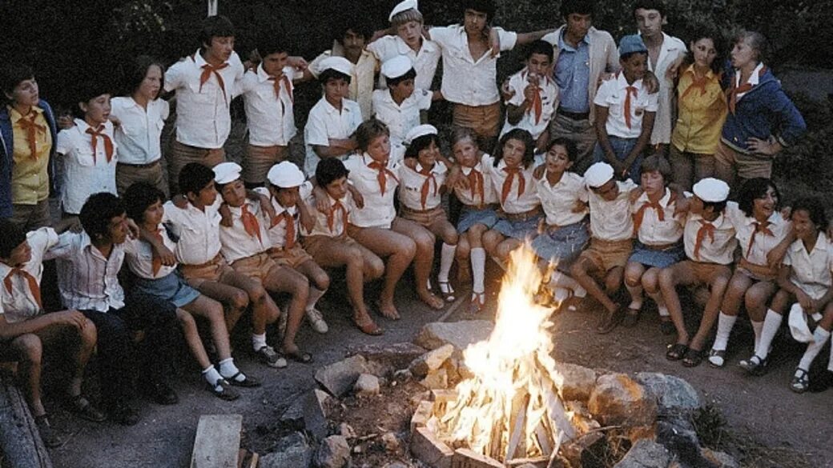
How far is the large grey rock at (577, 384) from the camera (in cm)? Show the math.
Edges: (560, 375), (597, 375)
Actual size ≈ 23.4 cm
Apparent size = 597 - 560 = 37 px
Focal length ≈ 1100 px
Distance from the camera = focal length * actual size / apparent size = 1100 * 23.4 / 37 = 695.7 cm
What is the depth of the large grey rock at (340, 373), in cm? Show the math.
Edges: (316, 383), (366, 363)
Actual size ≈ 34.1 cm
Apparent size = sqrt((366 - 316)^2 + (383 - 363)^2) = 54 px
Distance from the camera = focal length * actual size / apparent size = 1100 * 34.1 / 54 = 694.6 cm
